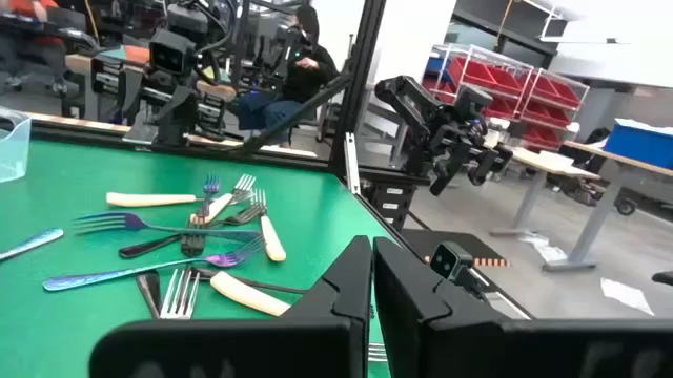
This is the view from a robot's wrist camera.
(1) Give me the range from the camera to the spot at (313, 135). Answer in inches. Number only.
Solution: 180.1
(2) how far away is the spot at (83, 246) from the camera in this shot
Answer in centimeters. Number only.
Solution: 35.8
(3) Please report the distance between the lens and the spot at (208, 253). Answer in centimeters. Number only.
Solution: 39.9
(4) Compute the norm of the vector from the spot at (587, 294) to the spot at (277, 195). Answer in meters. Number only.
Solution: 3.009
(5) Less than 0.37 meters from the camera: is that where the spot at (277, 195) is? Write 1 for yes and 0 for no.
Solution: 0
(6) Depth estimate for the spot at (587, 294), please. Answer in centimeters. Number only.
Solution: 265.4
